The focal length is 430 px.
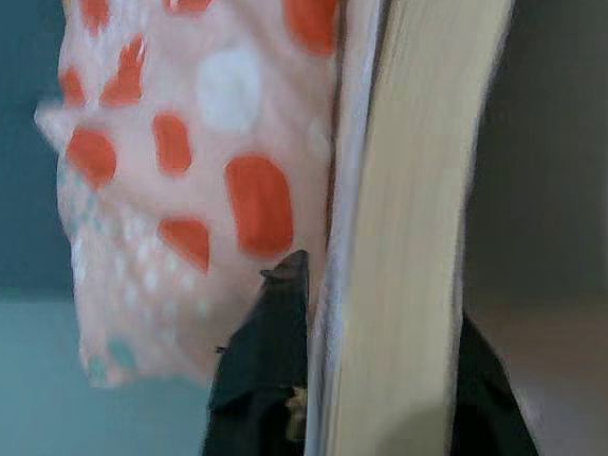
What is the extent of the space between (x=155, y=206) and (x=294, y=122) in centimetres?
11.0

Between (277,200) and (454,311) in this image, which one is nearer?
(454,311)

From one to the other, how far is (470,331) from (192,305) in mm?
249

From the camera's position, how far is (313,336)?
7.8 centimetres

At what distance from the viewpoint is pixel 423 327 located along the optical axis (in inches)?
2.46

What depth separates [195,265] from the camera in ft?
0.960

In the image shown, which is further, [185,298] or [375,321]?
[185,298]

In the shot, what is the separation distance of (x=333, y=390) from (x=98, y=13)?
0.340 meters

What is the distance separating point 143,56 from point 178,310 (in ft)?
0.575

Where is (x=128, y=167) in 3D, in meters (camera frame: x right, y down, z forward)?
(-0.122, -0.042, 0.298)

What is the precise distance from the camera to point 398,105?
0.210 ft

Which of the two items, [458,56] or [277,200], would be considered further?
[277,200]

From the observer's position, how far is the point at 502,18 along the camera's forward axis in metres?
0.063

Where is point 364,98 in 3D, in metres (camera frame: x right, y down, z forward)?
(0.009, -0.020, 0.066)

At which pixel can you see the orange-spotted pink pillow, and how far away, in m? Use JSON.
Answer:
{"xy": [181, 144], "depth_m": 0.284}

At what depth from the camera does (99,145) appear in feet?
1.010

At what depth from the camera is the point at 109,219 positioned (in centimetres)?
31.0

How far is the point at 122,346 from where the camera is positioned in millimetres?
337
